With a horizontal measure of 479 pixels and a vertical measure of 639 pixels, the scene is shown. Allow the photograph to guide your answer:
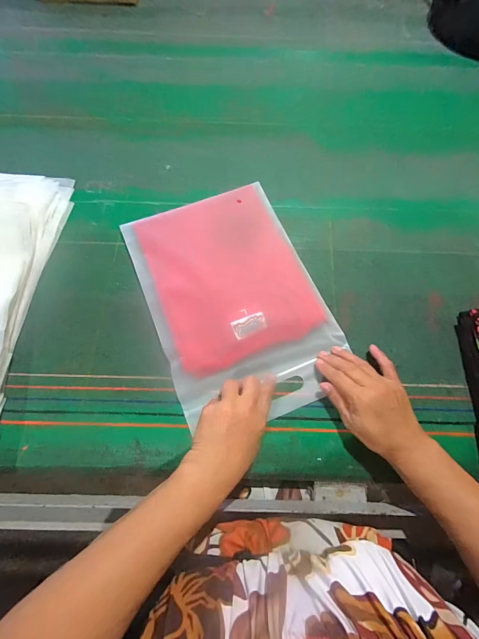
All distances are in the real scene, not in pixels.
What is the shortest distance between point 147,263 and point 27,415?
0.265m

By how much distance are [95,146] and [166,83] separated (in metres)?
0.326

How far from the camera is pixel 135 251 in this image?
47.6 cm

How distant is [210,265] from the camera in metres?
0.463

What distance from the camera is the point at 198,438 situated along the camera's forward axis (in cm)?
32.7

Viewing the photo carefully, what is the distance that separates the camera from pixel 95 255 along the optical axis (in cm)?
48.0

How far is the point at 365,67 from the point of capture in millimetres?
702

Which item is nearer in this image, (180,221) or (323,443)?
(323,443)

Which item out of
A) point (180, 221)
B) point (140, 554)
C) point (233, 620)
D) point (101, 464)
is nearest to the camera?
point (233, 620)

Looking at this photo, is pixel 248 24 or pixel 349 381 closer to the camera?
pixel 349 381

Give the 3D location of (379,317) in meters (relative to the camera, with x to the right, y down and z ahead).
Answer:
(0.211, -0.003, 0.454)

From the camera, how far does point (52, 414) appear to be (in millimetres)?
406

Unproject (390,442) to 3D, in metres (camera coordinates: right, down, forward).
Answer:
(0.171, 0.139, 0.342)

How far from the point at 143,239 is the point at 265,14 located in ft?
2.324

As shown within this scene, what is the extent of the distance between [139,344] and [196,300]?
103 millimetres

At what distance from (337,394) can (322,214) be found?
0.309 meters

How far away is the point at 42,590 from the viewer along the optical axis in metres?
0.240

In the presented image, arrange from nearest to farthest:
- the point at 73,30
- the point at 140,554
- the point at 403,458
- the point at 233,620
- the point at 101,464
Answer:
the point at 233,620
the point at 140,554
the point at 403,458
the point at 101,464
the point at 73,30

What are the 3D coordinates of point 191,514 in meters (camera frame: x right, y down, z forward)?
(-0.046, 0.185, 0.285)

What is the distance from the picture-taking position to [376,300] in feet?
1.511

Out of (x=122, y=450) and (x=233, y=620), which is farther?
(x=122, y=450)

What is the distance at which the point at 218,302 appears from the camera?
1.444ft

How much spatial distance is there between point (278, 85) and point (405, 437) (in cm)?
82.1
